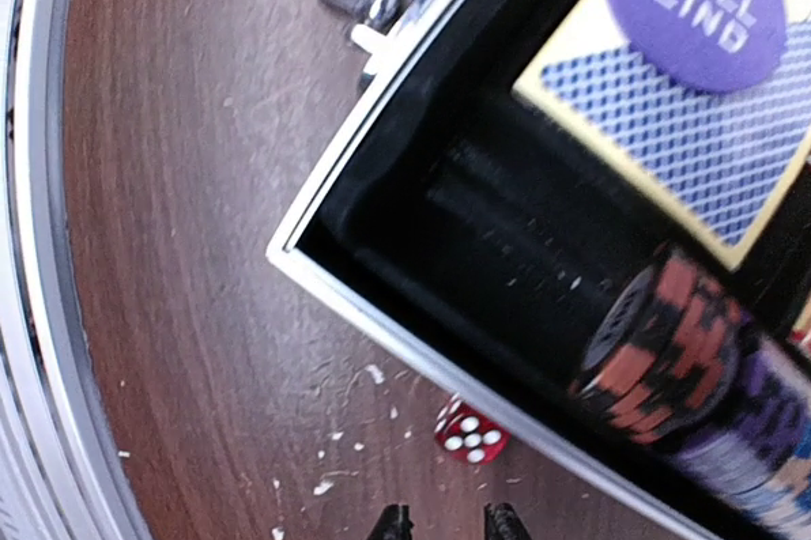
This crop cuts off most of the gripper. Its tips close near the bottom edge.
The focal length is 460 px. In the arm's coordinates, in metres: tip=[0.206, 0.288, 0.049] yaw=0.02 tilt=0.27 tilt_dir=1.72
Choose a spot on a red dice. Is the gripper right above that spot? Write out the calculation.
Red dice: at (472, 440)
Spot straight below the gripper: (452, 471)
Offset right in the image ≈ 0.005 m
Offset up in the image ≈ 0.010 m
Image right, in the arm's axes = (cos(yaw), sin(yaw)) = (cos(0.02), sin(0.02)) = (1.000, 0.020)
Image up, in the arm's axes = (-sin(yaw), cos(yaw)) = (-0.020, 1.000)
Move = offset right × image right + offset up × image up = 0.005 × (1.000, 0.020) + 0.010 × (-0.020, 1.000) = (0.005, 0.010) m
Target = tip + move = (0.206, 0.288) + (0.005, 0.010) = (0.211, 0.298) m
Length of the move = √(0.005² + 0.010²) = 0.011 m
Lined up (within 0.02 m)? 0.011 < 0.02, so yes
